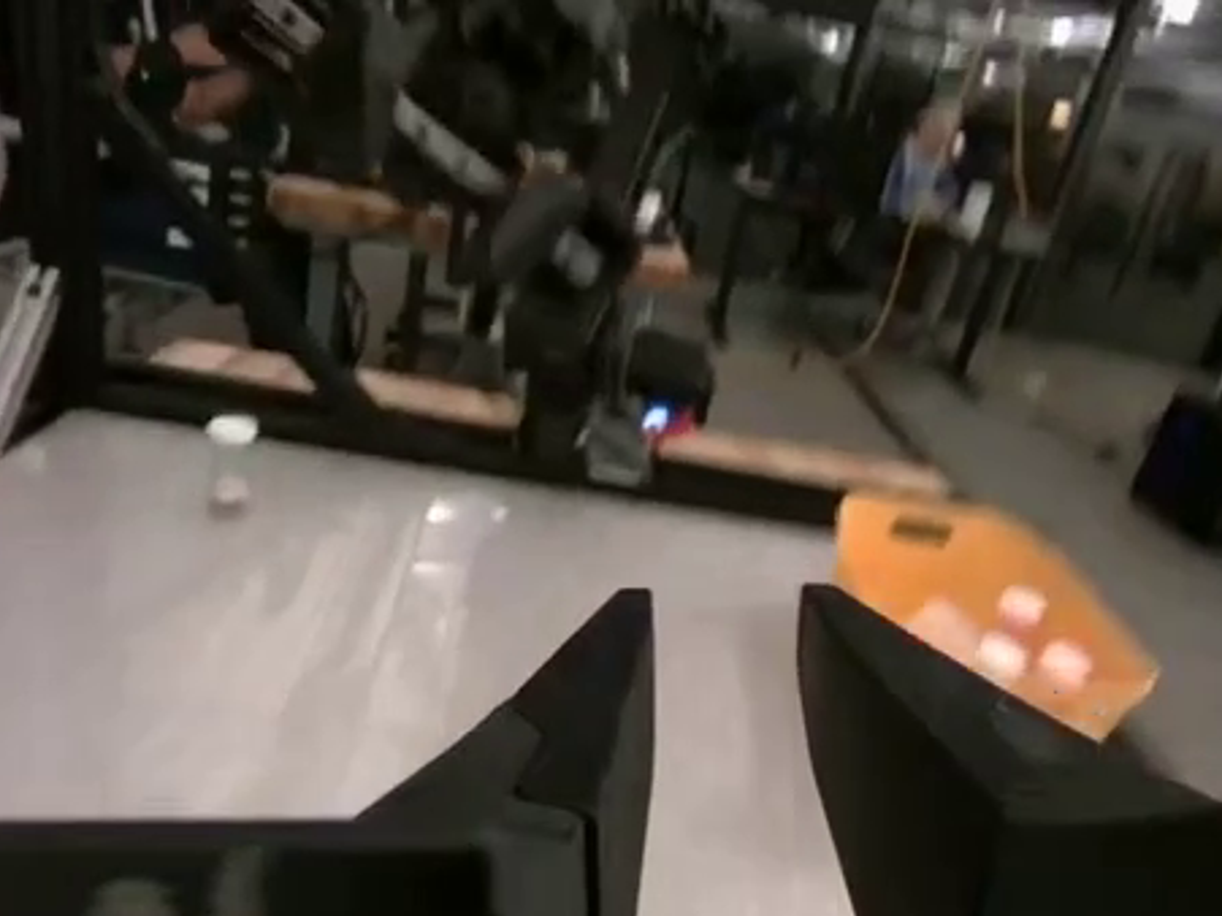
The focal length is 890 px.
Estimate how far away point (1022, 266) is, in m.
4.061
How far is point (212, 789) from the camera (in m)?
0.375
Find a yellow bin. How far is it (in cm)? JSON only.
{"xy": [944, 559], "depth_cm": 63.4}
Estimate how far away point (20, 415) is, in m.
0.615
